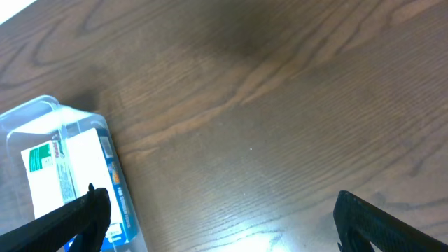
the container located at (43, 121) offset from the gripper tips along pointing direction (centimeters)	23
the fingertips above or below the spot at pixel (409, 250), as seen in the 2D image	above
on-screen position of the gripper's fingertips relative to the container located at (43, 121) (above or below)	below
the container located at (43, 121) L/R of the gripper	left
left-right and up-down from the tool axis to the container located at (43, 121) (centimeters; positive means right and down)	[-26, 6]
